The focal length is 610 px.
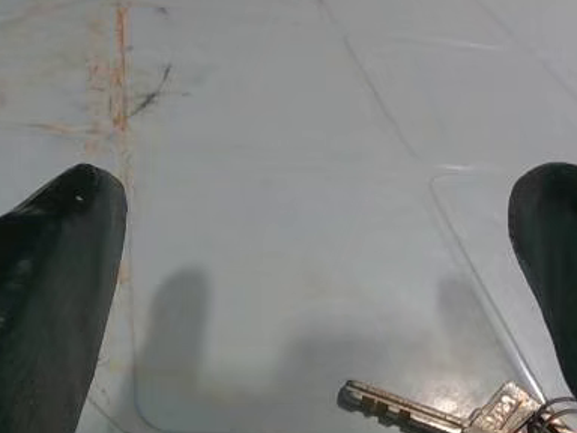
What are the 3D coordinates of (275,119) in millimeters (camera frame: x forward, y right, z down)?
(255, -6, -41)

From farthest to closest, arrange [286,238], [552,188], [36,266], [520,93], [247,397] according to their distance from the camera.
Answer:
[520,93] → [286,238] → [247,397] → [552,188] → [36,266]

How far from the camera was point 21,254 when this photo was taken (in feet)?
0.227

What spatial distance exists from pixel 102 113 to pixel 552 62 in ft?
0.832

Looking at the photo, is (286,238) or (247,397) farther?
(286,238)

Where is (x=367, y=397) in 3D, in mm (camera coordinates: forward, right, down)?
(171, 21, 48)

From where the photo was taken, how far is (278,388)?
0.170m

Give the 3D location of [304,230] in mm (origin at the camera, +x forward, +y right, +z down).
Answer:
(213, 5, 5)

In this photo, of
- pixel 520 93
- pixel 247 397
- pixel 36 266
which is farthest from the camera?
pixel 520 93

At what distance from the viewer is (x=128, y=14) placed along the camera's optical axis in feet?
0.965

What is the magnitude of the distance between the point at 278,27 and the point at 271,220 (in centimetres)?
14.1

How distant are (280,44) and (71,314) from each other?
24.5 cm

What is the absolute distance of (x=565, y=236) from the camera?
8.8 centimetres

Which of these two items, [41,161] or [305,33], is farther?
[305,33]

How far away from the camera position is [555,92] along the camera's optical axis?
319mm

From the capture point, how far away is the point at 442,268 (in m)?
0.212

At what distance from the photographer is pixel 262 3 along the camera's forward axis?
330 millimetres

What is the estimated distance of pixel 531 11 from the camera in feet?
1.300

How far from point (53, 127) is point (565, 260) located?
7.54 inches

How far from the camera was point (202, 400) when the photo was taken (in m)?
0.164

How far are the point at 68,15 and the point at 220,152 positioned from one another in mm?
117

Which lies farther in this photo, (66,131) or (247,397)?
(66,131)

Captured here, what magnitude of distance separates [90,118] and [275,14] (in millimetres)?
135
